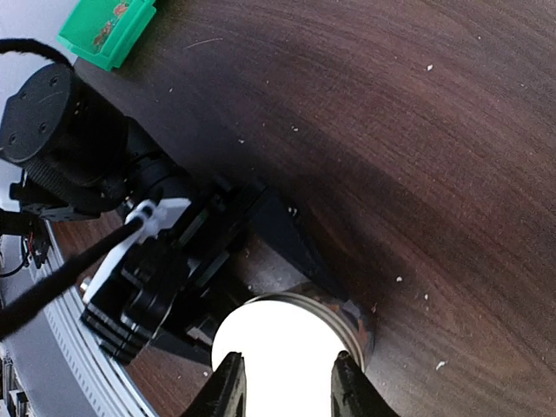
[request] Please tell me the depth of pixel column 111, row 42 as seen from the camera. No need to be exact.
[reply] 30cm.
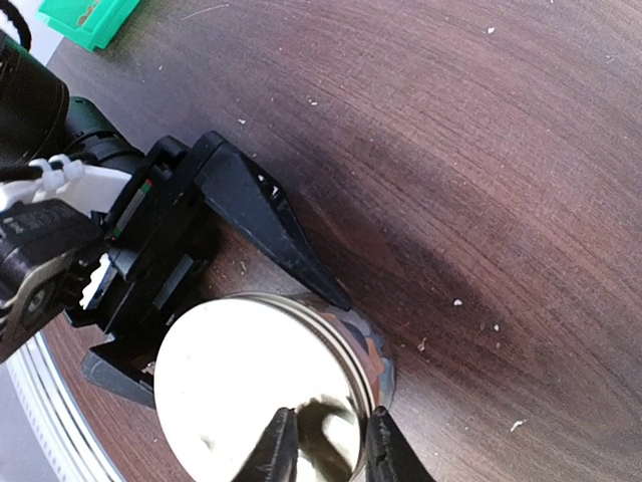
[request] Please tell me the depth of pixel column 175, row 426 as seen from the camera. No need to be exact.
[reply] 11cm.
